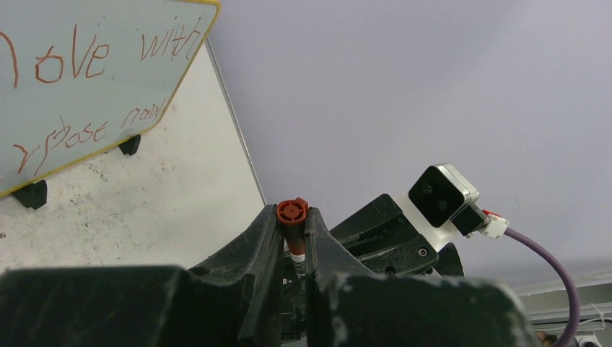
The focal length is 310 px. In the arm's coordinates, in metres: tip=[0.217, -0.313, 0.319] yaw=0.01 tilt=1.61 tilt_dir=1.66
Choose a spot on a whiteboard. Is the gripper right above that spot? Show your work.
Whiteboard: pixel (96, 56)
Spot straight below the gripper: left of the picture
Error right in the picture ≈ -0.079 m, ignoring height (the point only appears right of the landing spot because of the viewpoint)
Error up in the picture ≈ 0.156 m
Picture right, in the arm's axes = (cos(yaw), sin(yaw)) = (cos(0.01), sin(0.01)) = (1.000, 0.010)
Picture up, in the arm's axes = (-sin(yaw), cos(yaw)) = (-0.010, 1.000)
Move = error right × picture right + error up × picture up = -0.079 × (1.000, 0.010) + 0.156 × (-0.010, 1.000) = (-0.081, 0.155) m
Goal = tip + move = (0.217, -0.313) + (-0.081, 0.155) = (0.136, -0.158) m
Length of the move = √((-0.081)² + 0.155²) = 0.175 m
Lined up (within 0.02 m)? 0.175 ≥ 0.02, so no
